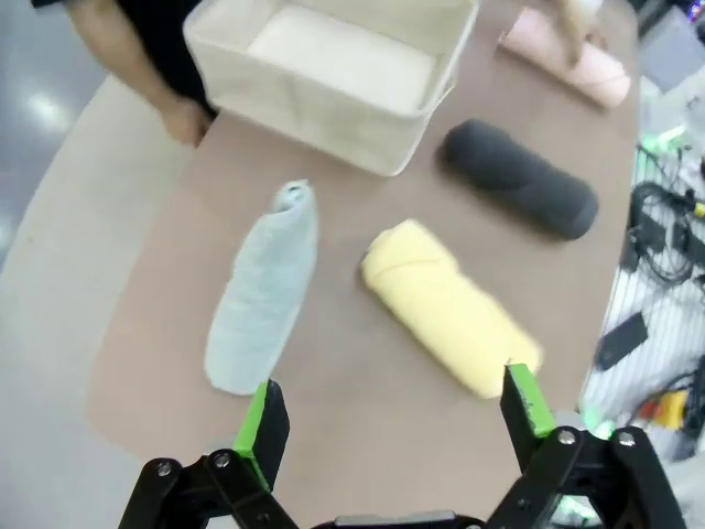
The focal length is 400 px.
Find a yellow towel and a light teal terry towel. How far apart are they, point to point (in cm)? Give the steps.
Yellow towel: at (410, 270), depth ≈ 39.7 cm
Light teal terry towel: at (275, 261), depth ≈ 28.8 cm
Gap in the image plane ≈ 11.5 cm
Depth gap = 39.7 - 28.8 = 10.9 cm
Total distance = √(gap in the image plane² + depth gap²) = √(11.5² + 10.9²) = 15.8 cm
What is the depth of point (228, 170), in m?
0.47
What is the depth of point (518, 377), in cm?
12.2
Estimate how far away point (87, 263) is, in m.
1.26
